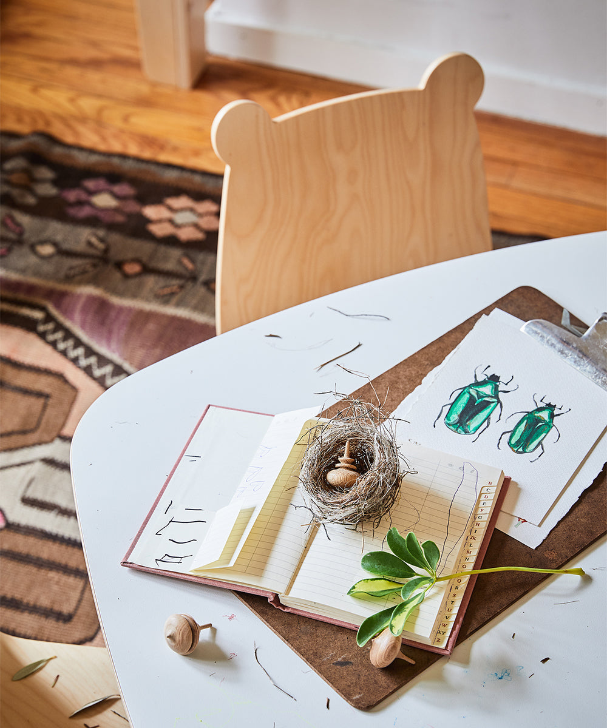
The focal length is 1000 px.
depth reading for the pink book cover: 29.0 inches.
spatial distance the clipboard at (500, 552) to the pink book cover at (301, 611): 6.3 inches.
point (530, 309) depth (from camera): 36.4 inches.
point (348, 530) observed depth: 30.3 inches.
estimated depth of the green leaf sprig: 28.1 inches.
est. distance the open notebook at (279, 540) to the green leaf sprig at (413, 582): 4.3 inches.
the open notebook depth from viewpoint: 29.9 inches.
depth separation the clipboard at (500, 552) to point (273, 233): 9.9 inches.
